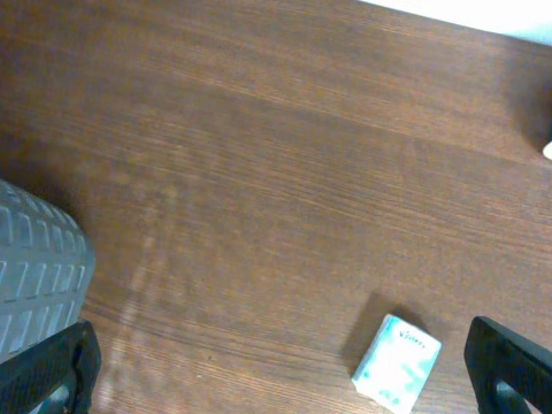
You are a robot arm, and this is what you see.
What's the fingertip-to-target distance if the target is the grey ribbed basket @ (6, 254)? Tell me briefly.
Answer:
Approximately 212 mm.
